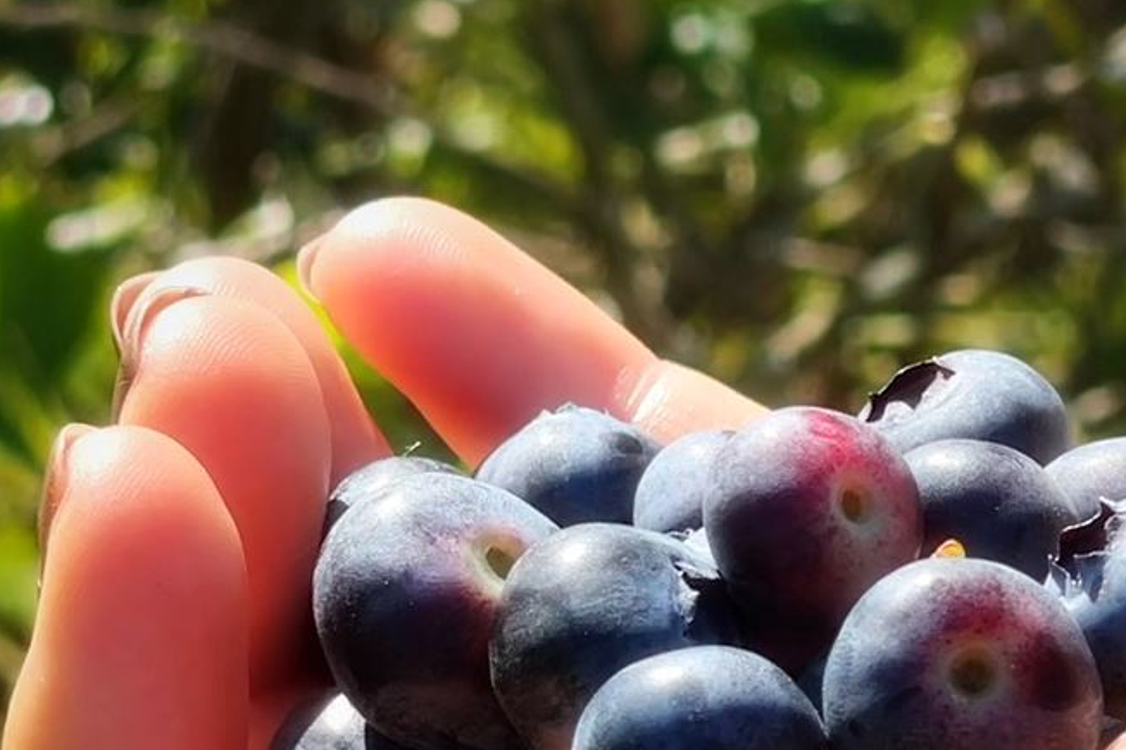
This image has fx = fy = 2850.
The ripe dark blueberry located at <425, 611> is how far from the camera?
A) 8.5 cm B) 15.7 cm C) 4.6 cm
B
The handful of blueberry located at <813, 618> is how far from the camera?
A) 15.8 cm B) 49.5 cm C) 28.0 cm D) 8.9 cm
A
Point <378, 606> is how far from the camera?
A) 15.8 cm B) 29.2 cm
A
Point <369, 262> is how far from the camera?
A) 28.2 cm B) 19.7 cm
B
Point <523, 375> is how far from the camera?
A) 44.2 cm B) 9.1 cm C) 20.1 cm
C
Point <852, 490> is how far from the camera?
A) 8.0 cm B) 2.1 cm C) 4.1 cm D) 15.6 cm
D
